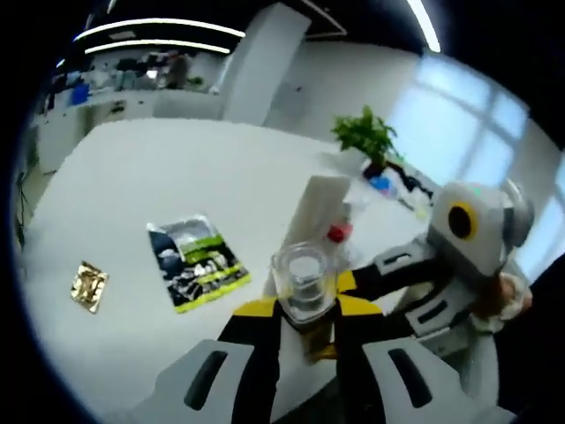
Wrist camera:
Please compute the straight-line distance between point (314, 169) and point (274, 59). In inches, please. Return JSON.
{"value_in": 94.8}
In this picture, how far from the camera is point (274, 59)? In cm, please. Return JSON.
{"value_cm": 194.4}
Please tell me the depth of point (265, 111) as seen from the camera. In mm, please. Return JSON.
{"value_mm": 2630}
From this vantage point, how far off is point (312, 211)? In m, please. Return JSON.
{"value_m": 0.131}
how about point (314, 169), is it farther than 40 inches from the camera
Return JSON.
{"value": false}
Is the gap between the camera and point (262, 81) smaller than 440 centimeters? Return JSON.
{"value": true}
